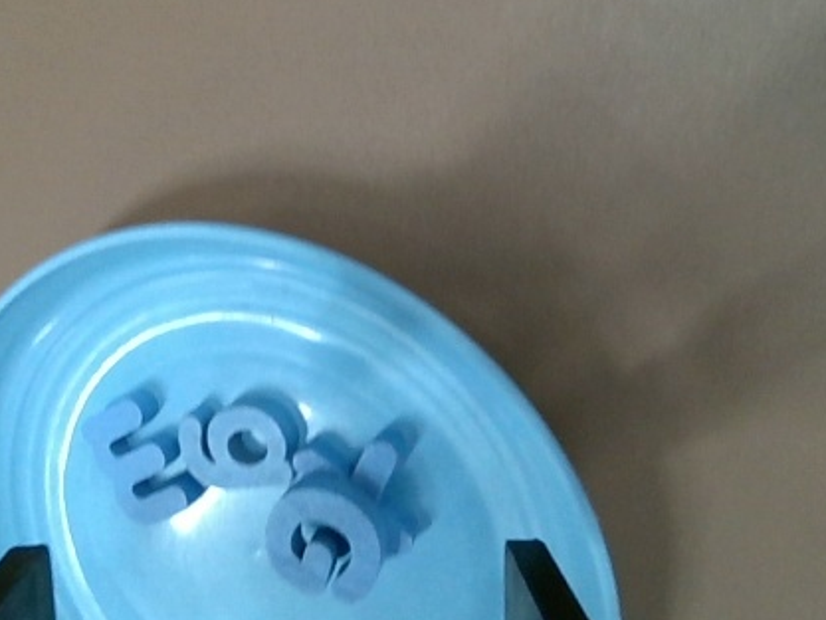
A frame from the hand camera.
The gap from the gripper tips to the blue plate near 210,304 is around 67 mm.
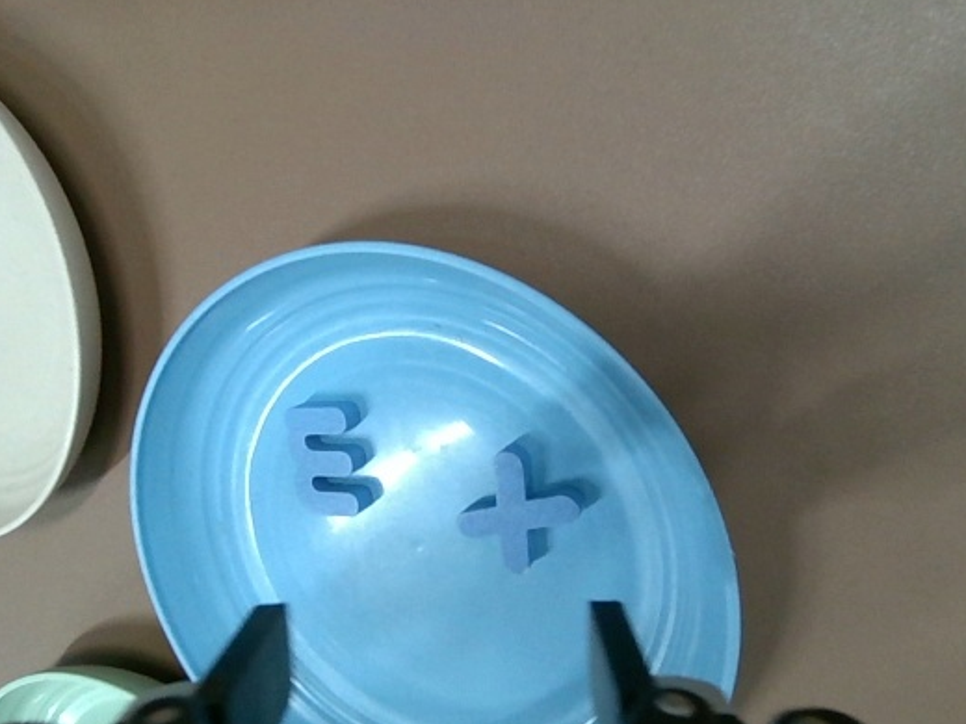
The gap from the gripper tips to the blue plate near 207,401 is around 120 mm.
